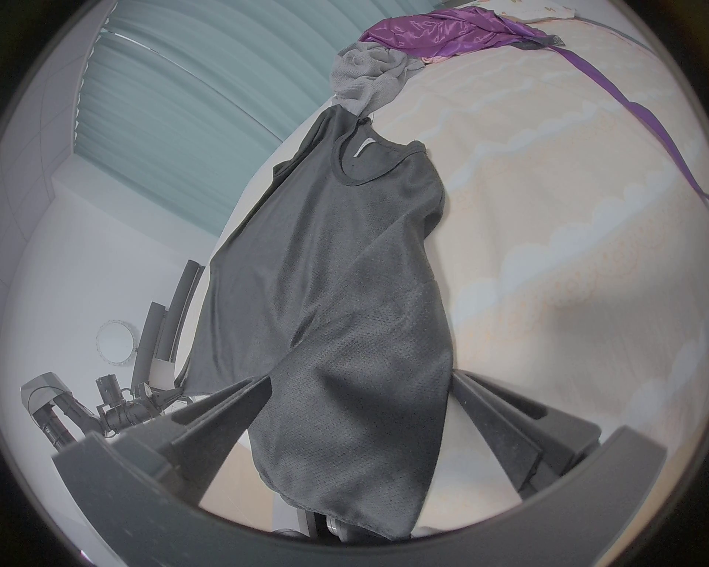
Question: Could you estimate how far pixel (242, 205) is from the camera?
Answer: 782 millimetres

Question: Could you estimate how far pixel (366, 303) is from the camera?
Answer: 112 millimetres

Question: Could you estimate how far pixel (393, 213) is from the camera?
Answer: 130 millimetres

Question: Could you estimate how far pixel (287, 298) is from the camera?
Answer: 168 millimetres

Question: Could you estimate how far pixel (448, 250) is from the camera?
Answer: 96 millimetres

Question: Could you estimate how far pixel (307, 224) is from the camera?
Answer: 202 millimetres

